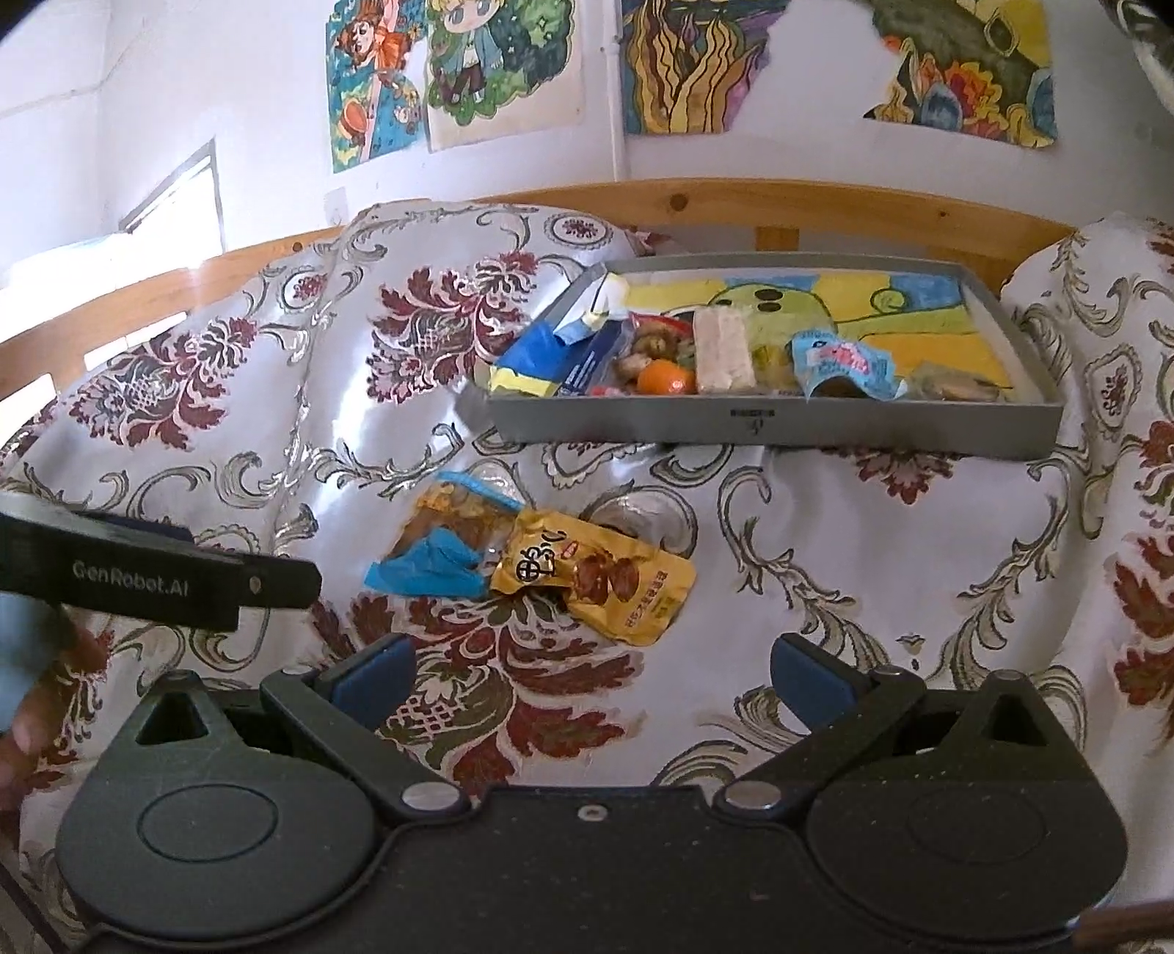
Looking at this picture, how long is the yellow snack packet at pixel (625,588)? Measure in m.
0.094
what is distance of the grey tray at pixel (1021,428) to the camera
Measure in m.
0.223
Distance, the yellow snack packet at pixel (625,588) to the blue packet at pixel (821,356)? Measure in m.
0.163
